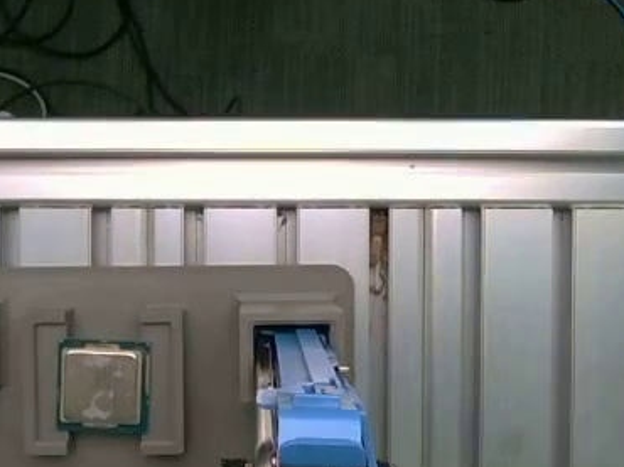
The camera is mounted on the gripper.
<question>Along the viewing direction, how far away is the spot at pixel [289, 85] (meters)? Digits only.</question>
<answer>1.126</answer>
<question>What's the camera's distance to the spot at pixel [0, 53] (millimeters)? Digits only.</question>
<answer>1099</answer>
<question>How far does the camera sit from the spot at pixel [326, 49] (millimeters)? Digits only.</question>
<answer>1130</answer>
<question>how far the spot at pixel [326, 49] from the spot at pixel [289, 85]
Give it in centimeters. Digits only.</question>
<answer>8.7</answer>
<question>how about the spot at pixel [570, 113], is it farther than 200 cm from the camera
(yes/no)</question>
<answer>No</answer>
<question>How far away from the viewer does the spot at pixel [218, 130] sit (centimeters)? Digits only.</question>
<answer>28.5</answer>
